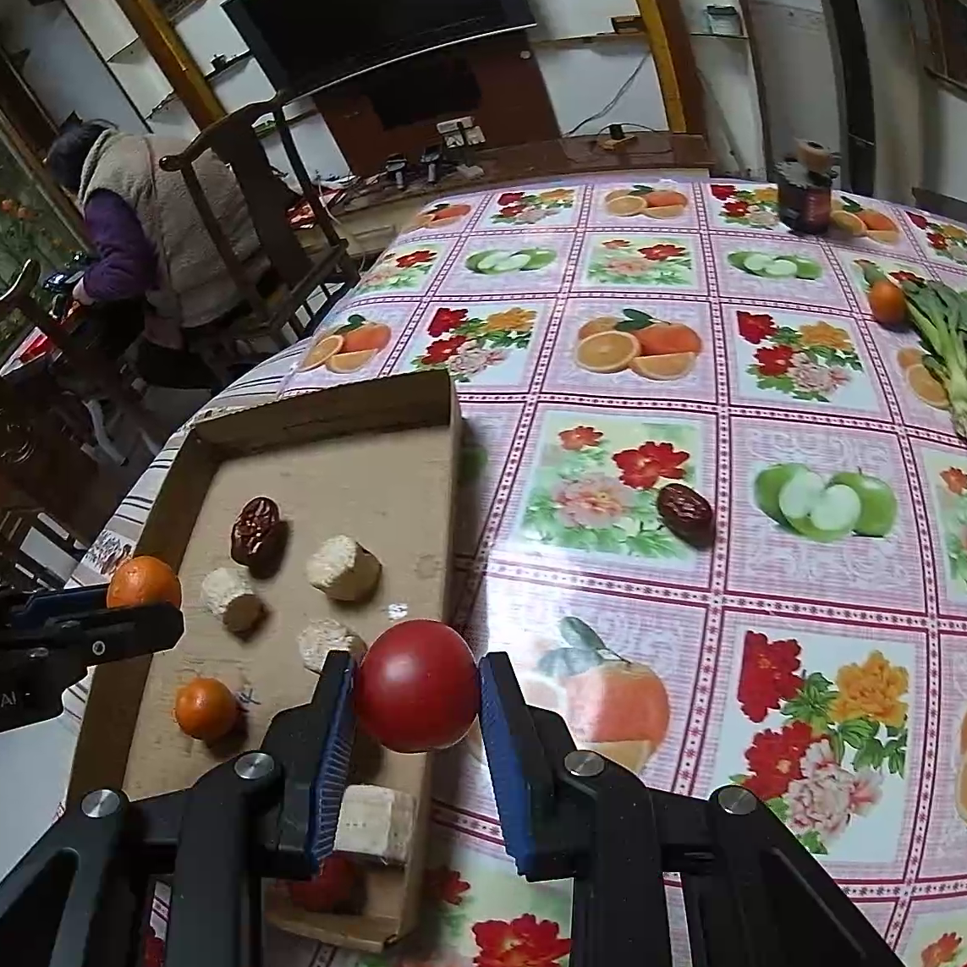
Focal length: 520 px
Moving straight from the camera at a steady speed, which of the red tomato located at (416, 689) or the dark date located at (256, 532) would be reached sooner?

the red tomato

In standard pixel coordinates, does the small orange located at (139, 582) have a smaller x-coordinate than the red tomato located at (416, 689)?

yes

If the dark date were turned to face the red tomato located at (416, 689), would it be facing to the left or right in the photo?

right

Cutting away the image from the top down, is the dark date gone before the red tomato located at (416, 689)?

yes

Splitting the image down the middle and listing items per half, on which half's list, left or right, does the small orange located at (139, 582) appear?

left

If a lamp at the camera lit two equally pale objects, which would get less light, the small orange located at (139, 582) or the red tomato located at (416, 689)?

the small orange

